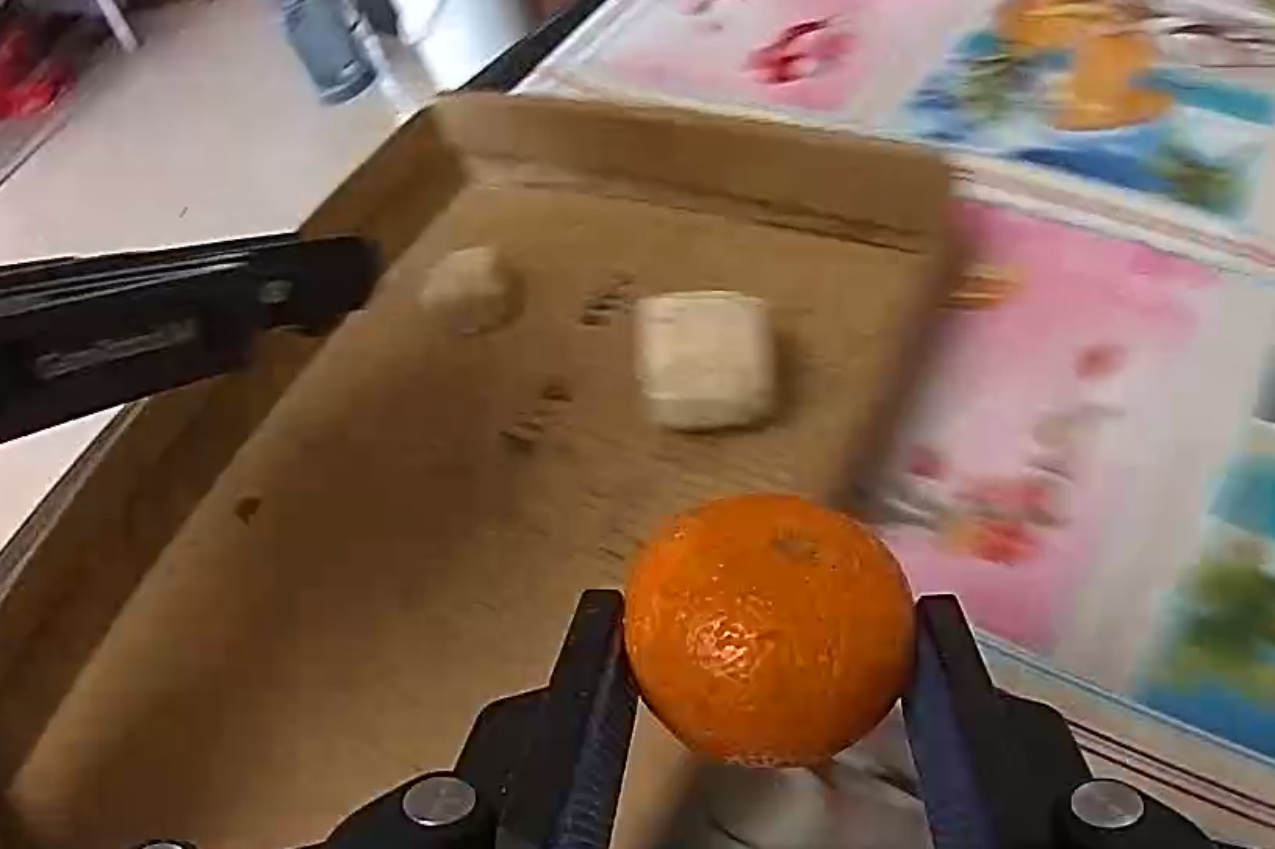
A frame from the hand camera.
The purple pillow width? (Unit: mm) Can't see any purple pillow
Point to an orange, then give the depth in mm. (770, 629), 105mm
